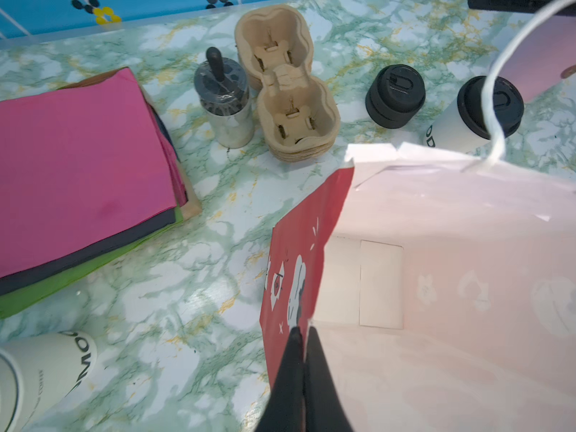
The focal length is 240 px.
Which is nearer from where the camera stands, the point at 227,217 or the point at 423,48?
the point at 227,217

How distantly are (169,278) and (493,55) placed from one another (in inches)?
28.10

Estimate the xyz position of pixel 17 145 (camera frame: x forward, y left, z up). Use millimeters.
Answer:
(307, 325, 80)

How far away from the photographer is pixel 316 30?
17.25 inches

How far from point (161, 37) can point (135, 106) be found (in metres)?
0.17

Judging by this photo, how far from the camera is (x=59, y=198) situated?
302 mm

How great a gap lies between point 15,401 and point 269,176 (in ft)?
1.05

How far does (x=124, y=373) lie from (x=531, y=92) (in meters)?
0.76

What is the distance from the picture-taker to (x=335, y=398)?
6.4cm

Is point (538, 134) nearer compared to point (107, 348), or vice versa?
point (107, 348)

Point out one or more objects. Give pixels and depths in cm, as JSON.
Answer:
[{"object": "takeout coffee", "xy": [472, 110], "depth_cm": 29.8}, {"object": "dark lid", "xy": [226, 101], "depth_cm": 28.1}]

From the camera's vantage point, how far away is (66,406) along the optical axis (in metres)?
0.32

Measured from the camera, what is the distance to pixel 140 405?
0.32 metres

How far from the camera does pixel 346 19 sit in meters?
0.45

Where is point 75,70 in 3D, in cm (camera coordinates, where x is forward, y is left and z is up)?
(39.2, 33.8, 21.7)

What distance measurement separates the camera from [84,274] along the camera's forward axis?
11.06 inches

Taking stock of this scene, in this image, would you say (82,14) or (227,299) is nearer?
(227,299)

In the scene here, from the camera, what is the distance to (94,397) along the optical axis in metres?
0.32
